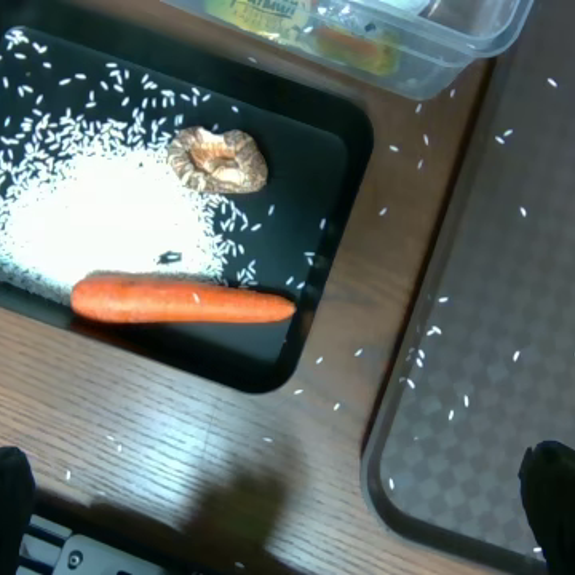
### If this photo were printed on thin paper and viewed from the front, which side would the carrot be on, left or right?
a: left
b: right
a

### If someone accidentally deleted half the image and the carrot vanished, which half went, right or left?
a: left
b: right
a

